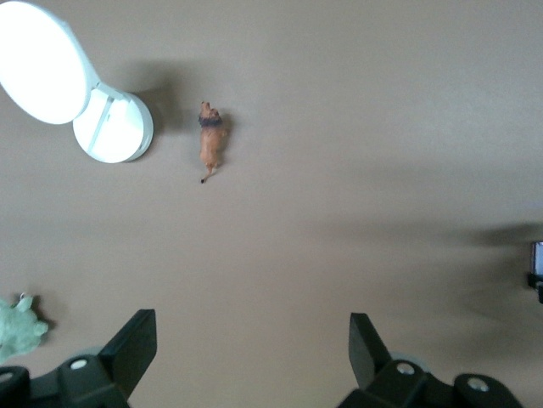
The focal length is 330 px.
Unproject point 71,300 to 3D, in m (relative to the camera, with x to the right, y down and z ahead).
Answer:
(-0.388, 0.178, 0.624)

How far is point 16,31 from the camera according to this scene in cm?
32.4

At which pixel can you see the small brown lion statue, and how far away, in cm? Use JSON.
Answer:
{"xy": [210, 140], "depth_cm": 49.7}

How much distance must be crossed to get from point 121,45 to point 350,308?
0.588 metres

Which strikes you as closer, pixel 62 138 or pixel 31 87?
pixel 31 87

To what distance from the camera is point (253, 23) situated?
1.669 ft

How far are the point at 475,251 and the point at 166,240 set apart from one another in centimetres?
53.4

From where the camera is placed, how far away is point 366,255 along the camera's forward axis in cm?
56.7

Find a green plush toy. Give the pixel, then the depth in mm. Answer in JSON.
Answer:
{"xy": [17, 328], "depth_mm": 604}

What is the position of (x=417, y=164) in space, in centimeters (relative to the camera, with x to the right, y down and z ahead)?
(23.2, -7.0, 53.2)

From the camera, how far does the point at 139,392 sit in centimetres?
65.4

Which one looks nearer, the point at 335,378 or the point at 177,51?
the point at 177,51

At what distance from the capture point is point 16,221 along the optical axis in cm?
60.0

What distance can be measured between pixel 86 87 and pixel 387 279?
0.521 m

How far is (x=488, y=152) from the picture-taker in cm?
52.1

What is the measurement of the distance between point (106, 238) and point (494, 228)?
2.210 ft

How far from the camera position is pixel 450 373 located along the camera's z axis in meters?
0.599

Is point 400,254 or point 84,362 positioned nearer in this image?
point 84,362

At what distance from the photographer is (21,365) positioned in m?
0.662
